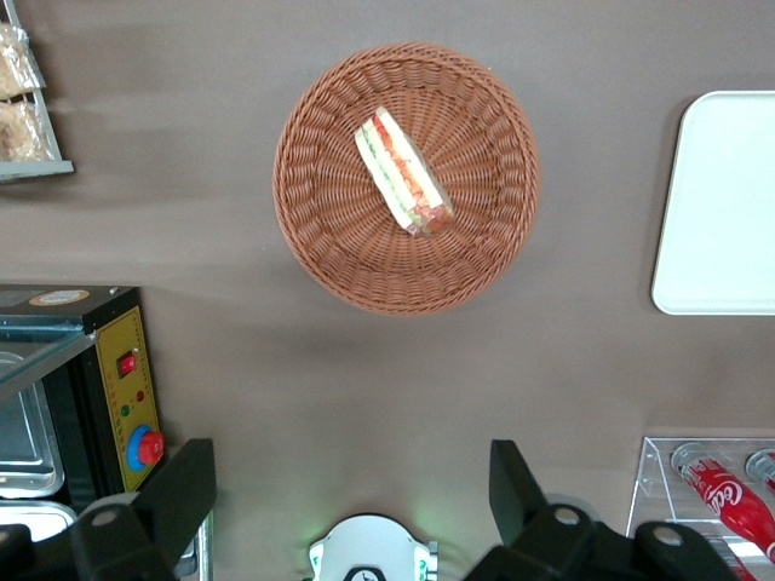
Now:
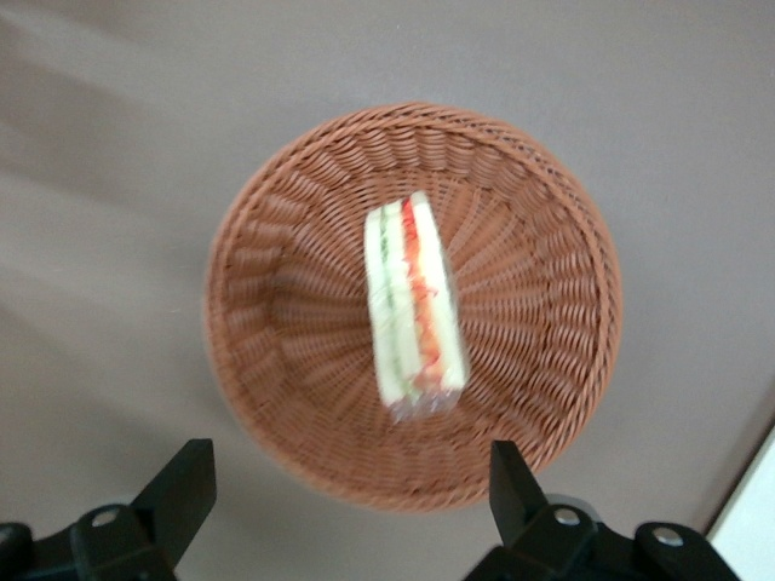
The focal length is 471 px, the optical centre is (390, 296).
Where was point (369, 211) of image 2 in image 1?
[355, 132]
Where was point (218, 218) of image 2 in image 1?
[266, 178]
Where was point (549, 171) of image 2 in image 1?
[450, 59]
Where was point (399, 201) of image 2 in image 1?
[370, 118]
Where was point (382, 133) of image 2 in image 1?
[342, 81]
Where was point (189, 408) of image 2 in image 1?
[297, 306]
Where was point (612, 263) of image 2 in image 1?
[512, 100]
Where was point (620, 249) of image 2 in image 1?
[525, 89]
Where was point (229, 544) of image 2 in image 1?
[356, 381]
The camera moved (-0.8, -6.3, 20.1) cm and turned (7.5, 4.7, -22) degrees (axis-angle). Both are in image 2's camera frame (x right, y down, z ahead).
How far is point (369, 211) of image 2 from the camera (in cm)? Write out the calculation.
Match in image 1: (355, 132)
Lens distortion: small
Corrected for the turn = (355, 132) rotated by (-7.5, -4.7, 22) degrees = (369, 188)
Parallax in y = 188 - 211 = -23 px
Pixels from centre = 188 - 296 = -108 px
Depth = (focal length * move down - pixels from centre * move ahead) / parallax = (471 * (-6.3) - (-108) * 20.1) / (-23) = (-2967.3 - (-2170.8)) / (-23) = -796.5 / (-23) = 34.6 cm
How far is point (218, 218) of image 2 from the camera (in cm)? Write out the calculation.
Match in image 1: (266, 178)
Lens distortion: small
Corrected for the turn = (266, 178) rotated by (-7.5, -4.7, 22) degrees = (271, 194)
Parallax in x = 271 - 218 = 53 px
Pixels from centre = 271 - 390 = -119 px
Depth = (focal length * move right - pixels from centre * move ahead) / parallax = (471 * (-0.8) - (-119) * 20.1) / 53 = (-376.8 - (-2391.9)) / 53 = 2015.1 / 53 = 38.0 cm
